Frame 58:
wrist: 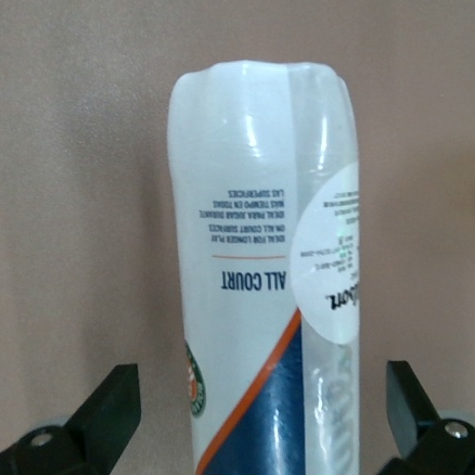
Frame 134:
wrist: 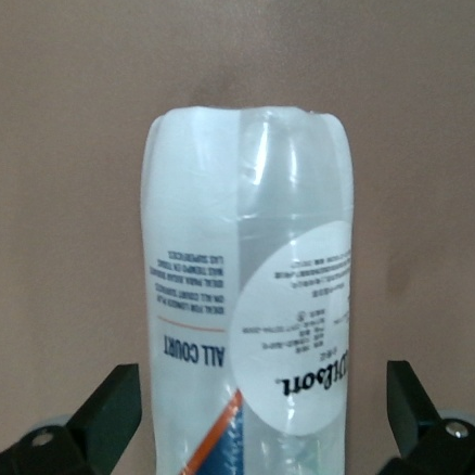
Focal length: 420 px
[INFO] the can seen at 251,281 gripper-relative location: left: 0 cm, then up: 4 cm, then back: 3 cm
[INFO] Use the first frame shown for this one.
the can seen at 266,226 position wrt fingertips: right: 0 cm, then up: 6 cm, then back: 2 cm
